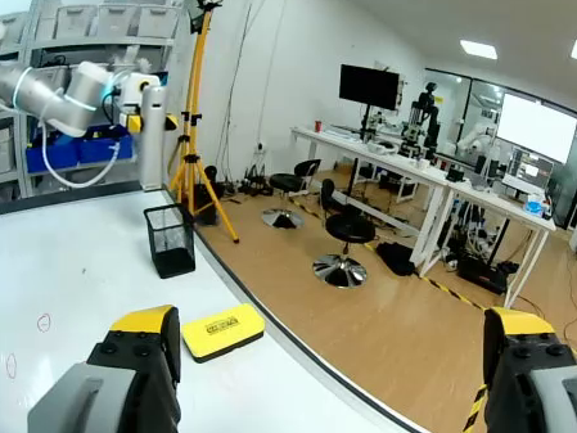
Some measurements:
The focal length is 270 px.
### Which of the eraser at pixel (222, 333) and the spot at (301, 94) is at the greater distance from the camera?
The farther one is the spot at (301, 94).

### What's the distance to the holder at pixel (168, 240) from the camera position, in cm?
41.5 centimetres from the camera.

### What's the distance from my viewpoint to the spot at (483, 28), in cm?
Approximately 229.2 centimetres.

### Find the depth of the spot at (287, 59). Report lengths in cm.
It's 273.7 centimetres away.

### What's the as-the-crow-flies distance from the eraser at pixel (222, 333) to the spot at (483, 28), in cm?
roughly 427.7 centimetres

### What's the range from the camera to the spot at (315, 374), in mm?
305 millimetres or so.

